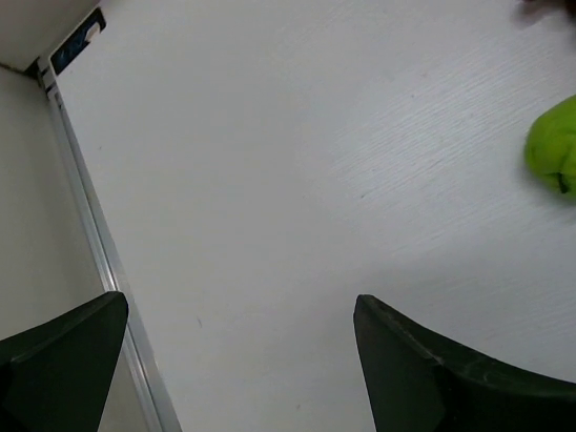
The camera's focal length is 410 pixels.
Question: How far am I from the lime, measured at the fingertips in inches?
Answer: The lime is 10.0 inches away.

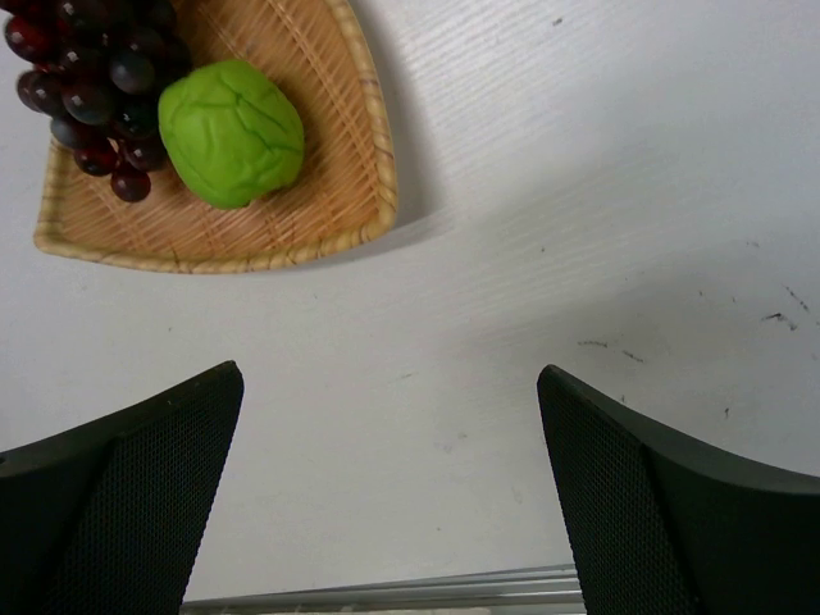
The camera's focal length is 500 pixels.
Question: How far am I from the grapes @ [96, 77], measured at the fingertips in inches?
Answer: The grapes @ [96, 77] is 8.3 inches away.

